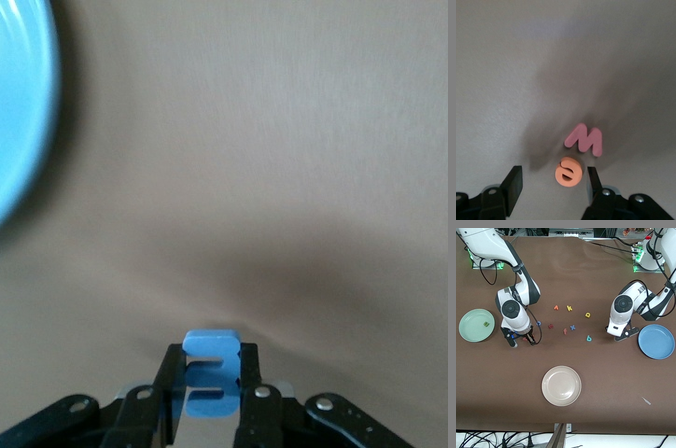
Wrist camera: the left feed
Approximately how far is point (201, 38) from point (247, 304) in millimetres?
127

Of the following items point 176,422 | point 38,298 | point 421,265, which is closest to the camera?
point 176,422

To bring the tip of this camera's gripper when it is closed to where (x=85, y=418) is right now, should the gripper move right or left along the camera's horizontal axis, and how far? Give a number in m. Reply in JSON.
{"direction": "left", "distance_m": 0.035}

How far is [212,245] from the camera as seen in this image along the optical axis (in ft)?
0.582

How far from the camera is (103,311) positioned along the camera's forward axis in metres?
0.195

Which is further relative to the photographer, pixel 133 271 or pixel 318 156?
pixel 133 271

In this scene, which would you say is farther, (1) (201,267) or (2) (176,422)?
(1) (201,267)

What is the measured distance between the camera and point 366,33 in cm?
15.1

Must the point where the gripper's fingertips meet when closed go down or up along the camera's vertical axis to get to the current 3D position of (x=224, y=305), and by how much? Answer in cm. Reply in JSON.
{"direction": "up", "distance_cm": 2.4}

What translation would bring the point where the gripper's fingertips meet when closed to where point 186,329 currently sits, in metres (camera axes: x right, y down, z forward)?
(-0.013, -0.010, 0.022)

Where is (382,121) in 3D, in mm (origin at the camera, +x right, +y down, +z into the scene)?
(68, -44, 154)

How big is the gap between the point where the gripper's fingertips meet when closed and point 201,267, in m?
0.046

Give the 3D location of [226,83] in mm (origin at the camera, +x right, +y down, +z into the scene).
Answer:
(1, -65, 167)

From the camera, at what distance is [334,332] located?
0.554ft

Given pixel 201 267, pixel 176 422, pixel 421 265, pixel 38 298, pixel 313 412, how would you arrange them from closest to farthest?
pixel 313 412
pixel 176 422
pixel 421 265
pixel 201 267
pixel 38 298

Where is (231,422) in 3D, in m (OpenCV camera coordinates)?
(0.004, 0.103, 0.185)

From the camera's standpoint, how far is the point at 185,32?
0.551ft

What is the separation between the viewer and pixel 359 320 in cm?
16.6

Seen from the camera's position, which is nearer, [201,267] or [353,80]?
[353,80]

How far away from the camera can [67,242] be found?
19.4 cm

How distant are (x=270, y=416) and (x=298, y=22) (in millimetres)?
154

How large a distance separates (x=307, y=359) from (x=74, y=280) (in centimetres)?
12.8

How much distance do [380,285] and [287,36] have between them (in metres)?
0.119

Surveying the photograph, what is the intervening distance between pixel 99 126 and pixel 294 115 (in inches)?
3.77

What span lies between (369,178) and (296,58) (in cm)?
6.2

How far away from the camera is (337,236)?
16.3 centimetres

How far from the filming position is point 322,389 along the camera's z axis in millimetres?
173
